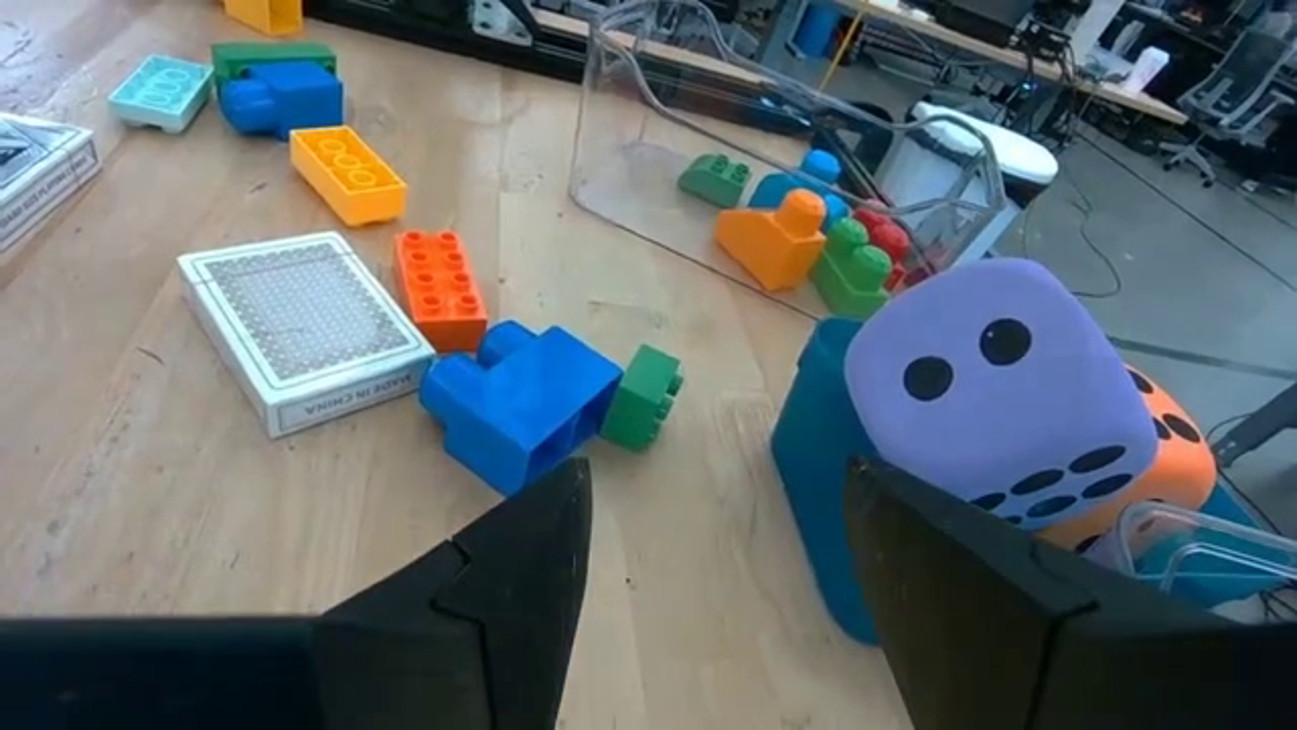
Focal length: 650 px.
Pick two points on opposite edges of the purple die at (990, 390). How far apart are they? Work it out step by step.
Actual size ≈ 9.7 cm
Edge pixels: (930, 279), (1059, 518)
Size in the image = √((1059 − 930)² + (518 − 279)²) = 272 px
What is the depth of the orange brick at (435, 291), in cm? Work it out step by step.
Actual size ≈ 3.4 cm
Edge pixels: (402, 303), (473, 279)
Size in the image = √((473 − 402)² + (303 − 279)²) = 75 px
Depth = focal length × actual size / size in the image = 650 × 3.4 / 75 = 29.5 cm
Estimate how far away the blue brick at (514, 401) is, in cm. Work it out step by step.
Actual size ≈ 7.1 cm
Edge pixels: (446, 447), (593, 349)
Size in the image = √((593 − 446)² + (447 − 349)²) = 177 px
Depth = focal length × actual size / size in the image = 650 × 7.1 / 177 = 26.1 cm
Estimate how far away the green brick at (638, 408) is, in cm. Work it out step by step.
Actual size ≈ 4.5 cm
Edge pixels: (620, 445), (666, 353)
Size in the image = √((666 − 620)² + (445 − 353)²) = 103 px
Depth = focal length × actual size / size in the image = 650 × 4.5 / 103 = 28.4 cm
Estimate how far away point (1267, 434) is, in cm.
215.9
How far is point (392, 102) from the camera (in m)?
0.450
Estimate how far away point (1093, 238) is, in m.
3.422
